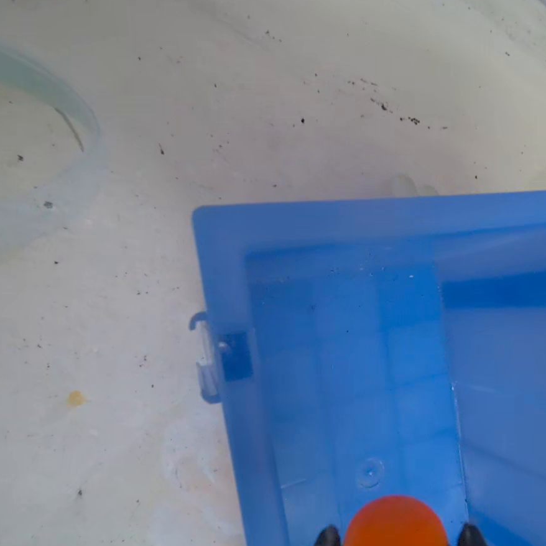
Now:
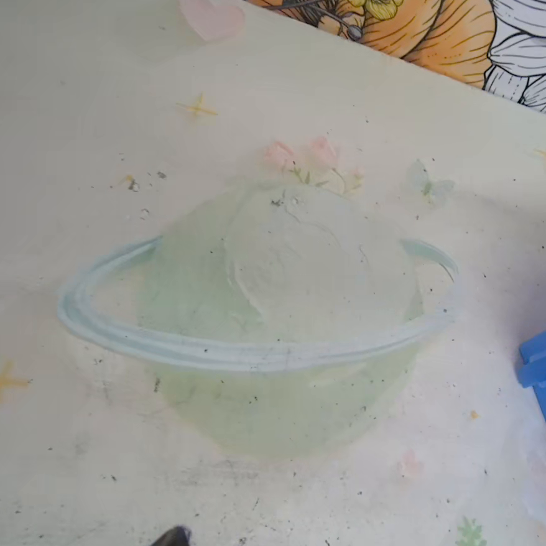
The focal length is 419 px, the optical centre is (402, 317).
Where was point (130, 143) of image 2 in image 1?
out of view
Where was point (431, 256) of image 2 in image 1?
[35, 89]
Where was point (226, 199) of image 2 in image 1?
out of view
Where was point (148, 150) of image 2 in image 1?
out of view
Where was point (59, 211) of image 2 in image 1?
out of view
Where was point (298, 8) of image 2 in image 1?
out of view
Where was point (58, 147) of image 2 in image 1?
out of view
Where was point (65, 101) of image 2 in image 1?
out of view
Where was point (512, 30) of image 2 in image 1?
out of view
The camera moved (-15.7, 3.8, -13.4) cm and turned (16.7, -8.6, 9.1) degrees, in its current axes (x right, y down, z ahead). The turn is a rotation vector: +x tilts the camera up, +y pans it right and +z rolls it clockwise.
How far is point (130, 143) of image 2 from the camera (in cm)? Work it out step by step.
Match in image 1: out of view, so can't triangulate
Estimated depth ≈ 30.1 cm
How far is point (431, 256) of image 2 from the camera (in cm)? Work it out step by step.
Match in image 1: (35, 89)
Lens distortion: small, but non-square pixels can throw off triangulation
Estimated depth ≈ 34.6 cm
